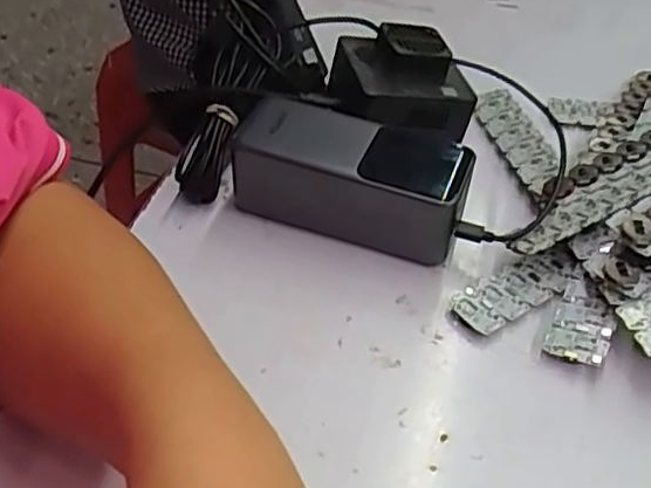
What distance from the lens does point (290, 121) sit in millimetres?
422

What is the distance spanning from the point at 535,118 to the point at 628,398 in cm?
20.8

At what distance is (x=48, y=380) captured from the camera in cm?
27.9

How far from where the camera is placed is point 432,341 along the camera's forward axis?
37.5cm

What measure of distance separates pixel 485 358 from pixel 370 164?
0.116 metres

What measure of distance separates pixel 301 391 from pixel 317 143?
13.7cm

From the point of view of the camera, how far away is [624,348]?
364 millimetres

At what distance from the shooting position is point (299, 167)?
39.7 centimetres

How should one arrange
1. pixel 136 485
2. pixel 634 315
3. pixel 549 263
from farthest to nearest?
1. pixel 549 263
2. pixel 634 315
3. pixel 136 485

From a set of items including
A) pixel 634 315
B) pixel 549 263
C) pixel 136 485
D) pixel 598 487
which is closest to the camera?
pixel 136 485

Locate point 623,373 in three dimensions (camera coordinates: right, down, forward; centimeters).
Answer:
(14.5, 6.3, 35.8)

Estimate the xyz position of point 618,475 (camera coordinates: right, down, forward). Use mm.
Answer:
(129, 102, 322)

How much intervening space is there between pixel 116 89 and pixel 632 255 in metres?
0.858

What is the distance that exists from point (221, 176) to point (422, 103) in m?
0.128

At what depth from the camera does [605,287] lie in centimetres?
37.5

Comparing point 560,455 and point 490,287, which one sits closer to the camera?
point 560,455

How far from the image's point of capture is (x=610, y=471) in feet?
1.063

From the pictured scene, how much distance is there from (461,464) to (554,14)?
468mm

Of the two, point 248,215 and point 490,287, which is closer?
point 490,287

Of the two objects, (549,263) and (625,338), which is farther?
(549,263)

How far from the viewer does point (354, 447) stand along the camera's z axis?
0.328m

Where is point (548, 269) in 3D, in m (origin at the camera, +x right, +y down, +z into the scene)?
(0.122, 0.014, 0.404)

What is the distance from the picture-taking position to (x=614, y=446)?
332 millimetres
